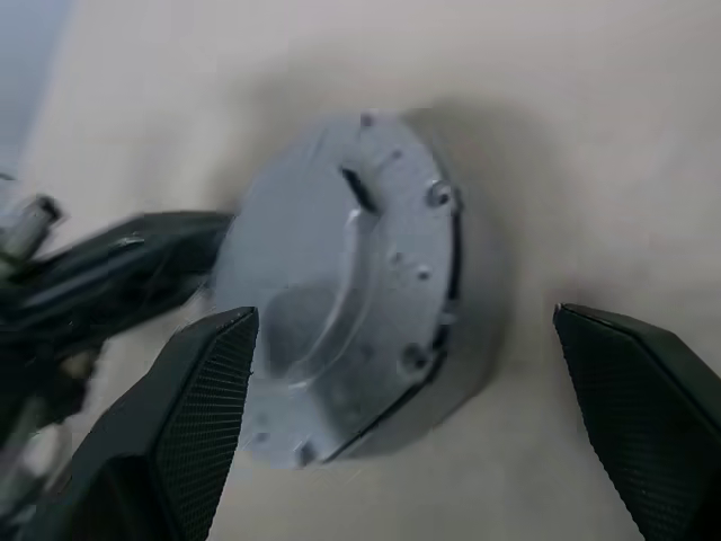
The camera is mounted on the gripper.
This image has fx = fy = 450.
camera-to-lid located at (x=338, y=294) distance: 0.097 m
the point at (x=373, y=135) camera depth: 0.101 m
Euclidean distance the lid located at (x=338, y=294) to the point at (x=425, y=108): 0.074 m
sensor-to-point at (x=501, y=259) distance: 0.111 m
the point at (x=272, y=277) distance from lens: 0.115 m
the point at (x=425, y=108) observed depth: 0.139 m
lens-to-point at (x=610, y=301) distance: 0.093 m
the point at (x=482, y=523) z distance from camera: 0.100 m
